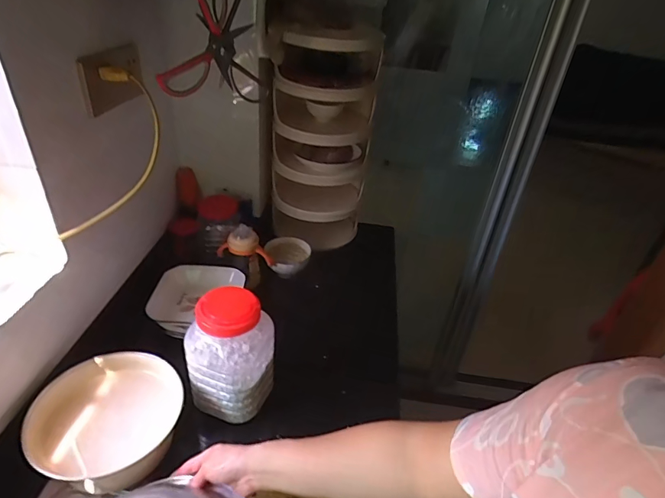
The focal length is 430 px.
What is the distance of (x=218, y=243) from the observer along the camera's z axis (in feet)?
3.384

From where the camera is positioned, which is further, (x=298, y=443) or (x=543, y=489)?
(x=298, y=443)

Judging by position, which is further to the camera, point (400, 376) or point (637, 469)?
point (400, 376)

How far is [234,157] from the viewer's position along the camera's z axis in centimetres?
106.0

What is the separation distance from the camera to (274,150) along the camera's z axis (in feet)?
3.495

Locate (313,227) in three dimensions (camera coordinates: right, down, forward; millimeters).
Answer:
(-49, -55, 1129)

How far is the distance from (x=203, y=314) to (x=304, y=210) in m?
0.520

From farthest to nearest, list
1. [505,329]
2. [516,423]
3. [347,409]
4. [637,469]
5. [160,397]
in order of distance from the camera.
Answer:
[505,329], [347,409], [160,397], [516,423], [637,469]

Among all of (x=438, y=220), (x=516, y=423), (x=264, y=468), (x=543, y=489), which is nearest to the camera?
(x=543, y=489)

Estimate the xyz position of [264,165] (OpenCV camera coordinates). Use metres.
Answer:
(-0.170, -0.208, 1.074)

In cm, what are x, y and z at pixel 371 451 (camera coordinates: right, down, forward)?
(4.2, 21.9, 46.6)

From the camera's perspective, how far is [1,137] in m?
0.591

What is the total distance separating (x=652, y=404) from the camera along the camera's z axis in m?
0.246

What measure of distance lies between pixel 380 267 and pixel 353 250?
0.417ft

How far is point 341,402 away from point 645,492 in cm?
151.5

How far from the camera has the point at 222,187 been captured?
110.1cm

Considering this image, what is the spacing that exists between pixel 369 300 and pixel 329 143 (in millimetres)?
709

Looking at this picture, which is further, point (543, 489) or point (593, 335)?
point (593, 335)

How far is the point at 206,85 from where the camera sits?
0.945m

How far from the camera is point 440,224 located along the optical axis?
1427mm

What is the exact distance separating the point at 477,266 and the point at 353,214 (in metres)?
0.680

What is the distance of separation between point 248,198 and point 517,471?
920 millimetres

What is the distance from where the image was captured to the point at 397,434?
46.7 cm
